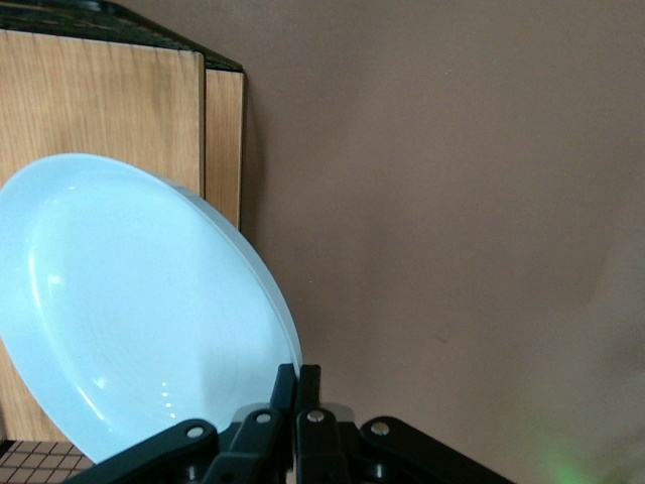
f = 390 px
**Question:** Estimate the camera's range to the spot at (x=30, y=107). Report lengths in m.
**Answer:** 0.217m

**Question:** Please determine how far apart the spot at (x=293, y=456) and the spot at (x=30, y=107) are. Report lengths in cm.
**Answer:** 23.1cm

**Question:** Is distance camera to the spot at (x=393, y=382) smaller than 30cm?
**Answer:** No

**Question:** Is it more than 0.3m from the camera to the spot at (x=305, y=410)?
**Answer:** No

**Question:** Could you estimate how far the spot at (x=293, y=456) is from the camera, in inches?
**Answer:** 5.1in

